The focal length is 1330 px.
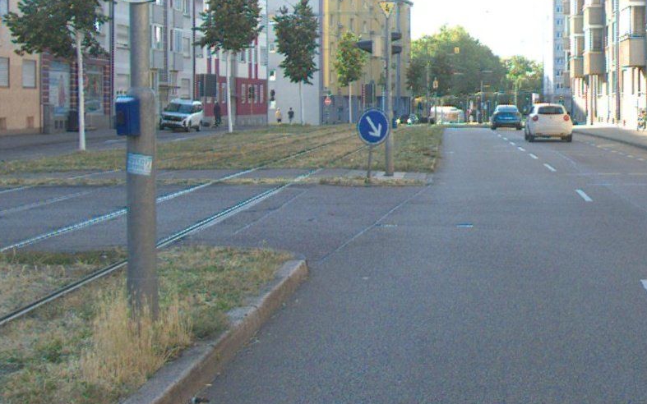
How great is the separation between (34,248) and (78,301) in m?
4.29

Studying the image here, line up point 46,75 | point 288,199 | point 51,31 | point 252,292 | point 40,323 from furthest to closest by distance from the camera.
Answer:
point 46,75, point 51,31, point 288,199, point 252,292, point 40,323

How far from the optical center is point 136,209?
18549mm

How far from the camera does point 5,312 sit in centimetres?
993

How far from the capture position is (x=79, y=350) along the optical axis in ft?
25.2

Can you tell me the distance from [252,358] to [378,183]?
16229mm

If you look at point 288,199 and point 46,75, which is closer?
point 288,199

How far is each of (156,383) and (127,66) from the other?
75.2 meters

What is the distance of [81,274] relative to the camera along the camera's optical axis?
12.1m

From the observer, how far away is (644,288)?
10.8 metres

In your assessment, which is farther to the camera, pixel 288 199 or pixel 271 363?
pixel 288 199

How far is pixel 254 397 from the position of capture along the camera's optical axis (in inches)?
274

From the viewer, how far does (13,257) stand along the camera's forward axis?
1302 cm

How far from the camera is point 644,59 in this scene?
6154 cm

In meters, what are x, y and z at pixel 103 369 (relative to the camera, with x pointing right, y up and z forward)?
(-1.07, -0.78, 6.83)

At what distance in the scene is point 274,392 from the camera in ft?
23.7

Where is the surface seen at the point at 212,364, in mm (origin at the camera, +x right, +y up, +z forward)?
(-596, -837, 7461)

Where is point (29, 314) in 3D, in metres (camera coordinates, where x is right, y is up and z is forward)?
(-1.99, -0.72, 9.48)

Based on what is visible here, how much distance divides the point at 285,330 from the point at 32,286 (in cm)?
329

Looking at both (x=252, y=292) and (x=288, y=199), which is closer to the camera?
(x=252, y=292)

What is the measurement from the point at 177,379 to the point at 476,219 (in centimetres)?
1041

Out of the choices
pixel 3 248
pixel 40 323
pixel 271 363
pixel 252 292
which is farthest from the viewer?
pixel 3 248

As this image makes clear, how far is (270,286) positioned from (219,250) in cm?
289
